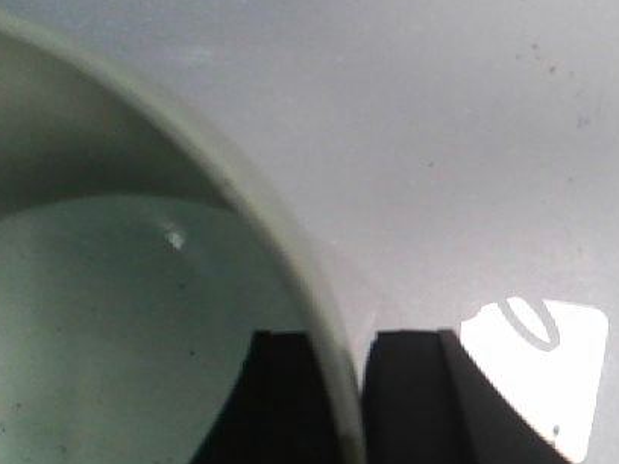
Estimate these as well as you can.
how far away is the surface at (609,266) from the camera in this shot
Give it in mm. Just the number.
177

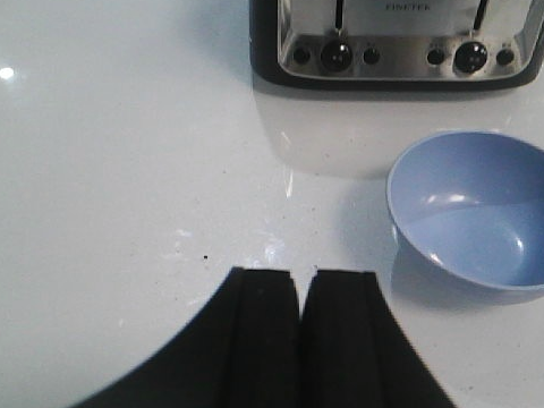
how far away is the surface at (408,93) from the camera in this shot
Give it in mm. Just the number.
505

